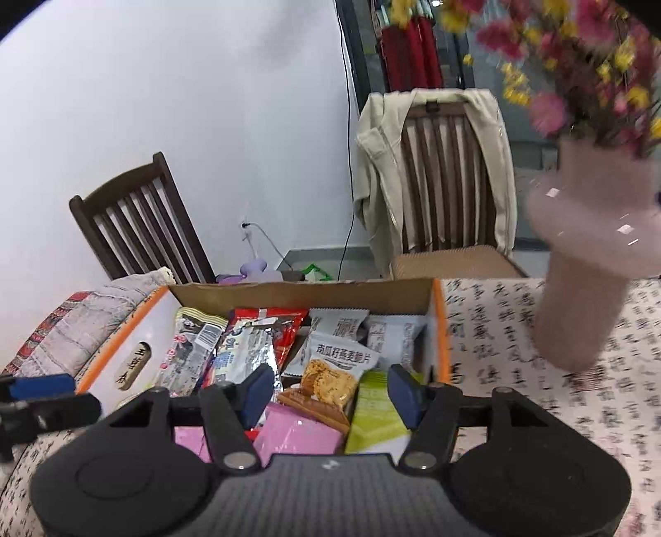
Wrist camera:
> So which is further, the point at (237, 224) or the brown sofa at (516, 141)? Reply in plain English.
I don't see a brown sofa.
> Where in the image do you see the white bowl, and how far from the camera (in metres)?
I can't answer that: there isn't a white bowl in the photo.
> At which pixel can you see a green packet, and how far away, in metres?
(378, 409), 0.22 m
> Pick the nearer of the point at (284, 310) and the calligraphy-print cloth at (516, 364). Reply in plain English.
Pretty sure it's the calligraphy-print cloth at (516, 364).
